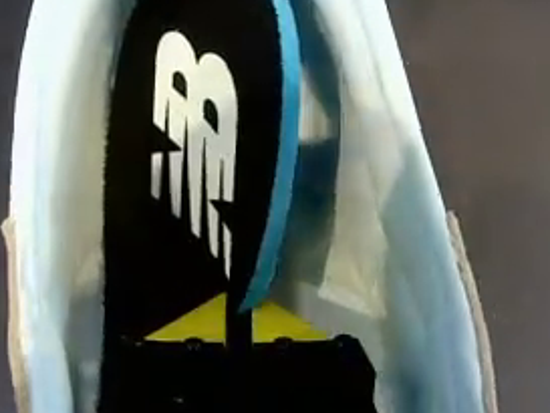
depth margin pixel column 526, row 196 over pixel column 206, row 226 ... 2 inches
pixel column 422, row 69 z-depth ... 6 inches
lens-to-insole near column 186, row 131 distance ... 4 inches
